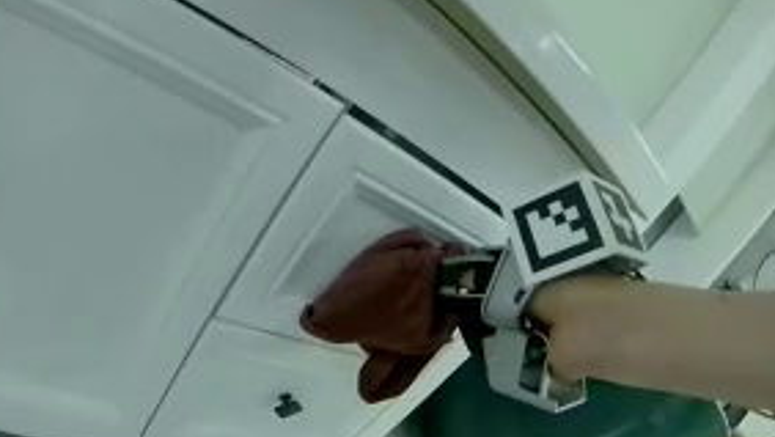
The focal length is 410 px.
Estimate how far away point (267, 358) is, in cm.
41.3
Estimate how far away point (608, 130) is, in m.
0.317
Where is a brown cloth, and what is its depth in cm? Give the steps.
Pixel: (377, 303)
Edge pixels: (353, 262), (438, 347)
Span in the image = √((438 − 353)² + (347 − 262)²) = 120 px
Actual span ≈ 11.1 cm
Distance = focal length × actual span ÷ span in the image = 410 × 11.1 ÷ 120 = 37.9 cm
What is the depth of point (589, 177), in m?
0.265
